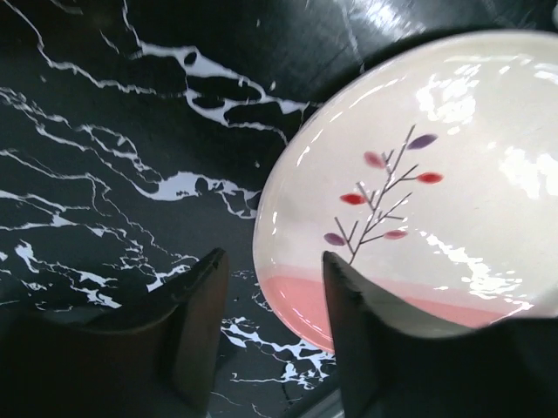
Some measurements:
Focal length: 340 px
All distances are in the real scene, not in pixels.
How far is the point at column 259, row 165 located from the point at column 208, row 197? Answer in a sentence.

The distance of the point at column 259, row 165 from the point at column 208, row 197 is about 1.3 inches.

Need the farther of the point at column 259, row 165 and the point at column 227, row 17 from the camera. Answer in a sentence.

Of the two, the point at column 259, row 165 and the point at column 227, row 17, the farther is the point at column 259, row 165.

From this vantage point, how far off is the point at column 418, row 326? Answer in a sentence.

The distance from the camera to the point at column 418, row 326 is 2.7 inches.

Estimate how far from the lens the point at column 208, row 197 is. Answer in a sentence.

The point at column 208, row 197 is at a depth of 7.2 inches.

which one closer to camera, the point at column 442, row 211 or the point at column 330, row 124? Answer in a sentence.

Of the point at column 442, row 211 and the point at column 330, row 124, the camera is closer to the point at column 330, row 124.

